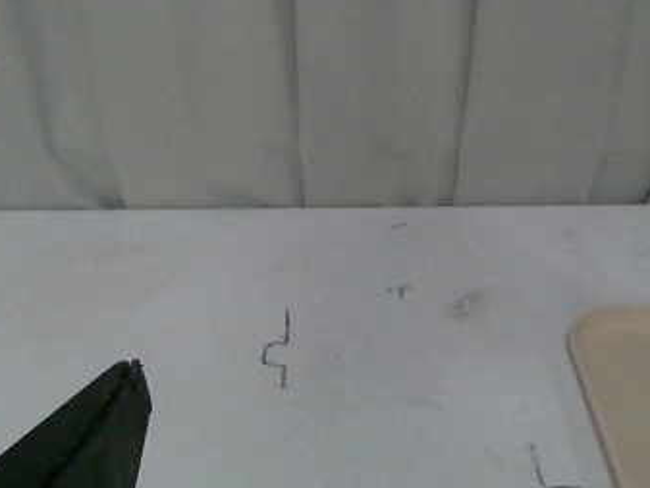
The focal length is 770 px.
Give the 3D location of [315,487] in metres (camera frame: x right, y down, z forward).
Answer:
(-0.004, 0.122, 0.396)

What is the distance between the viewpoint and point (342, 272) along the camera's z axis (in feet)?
1.80

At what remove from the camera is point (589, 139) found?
0.55 metres

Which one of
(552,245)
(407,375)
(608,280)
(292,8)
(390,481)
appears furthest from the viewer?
(552,245)

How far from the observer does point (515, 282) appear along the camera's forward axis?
53.1 cm

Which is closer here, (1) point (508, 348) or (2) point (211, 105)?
(1) point (508, 348)

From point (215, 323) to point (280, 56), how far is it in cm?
18.2

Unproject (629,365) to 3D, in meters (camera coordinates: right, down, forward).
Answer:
(0.185, 0.074, 0.459)

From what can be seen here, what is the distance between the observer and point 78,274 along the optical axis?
1.824 ft

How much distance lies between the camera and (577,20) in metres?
0.49

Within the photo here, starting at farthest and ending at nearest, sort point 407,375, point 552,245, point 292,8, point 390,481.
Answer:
point 552,245, point 292,8, point 407,375, point 390,481

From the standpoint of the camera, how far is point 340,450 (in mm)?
415

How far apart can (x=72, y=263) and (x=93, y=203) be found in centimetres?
6.8

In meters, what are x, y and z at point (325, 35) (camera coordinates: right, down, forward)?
(0.000, -0.136, 0.498)

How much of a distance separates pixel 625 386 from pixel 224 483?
23.3 cm

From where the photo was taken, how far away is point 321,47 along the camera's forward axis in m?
0.50

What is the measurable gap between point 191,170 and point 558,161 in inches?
10.85

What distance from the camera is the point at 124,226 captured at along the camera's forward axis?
605mm

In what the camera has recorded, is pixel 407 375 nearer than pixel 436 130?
Yes

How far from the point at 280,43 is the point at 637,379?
31.0 cm

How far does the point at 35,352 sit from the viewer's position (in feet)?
1.62

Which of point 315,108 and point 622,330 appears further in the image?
point 315,108

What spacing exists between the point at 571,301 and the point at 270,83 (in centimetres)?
25.3
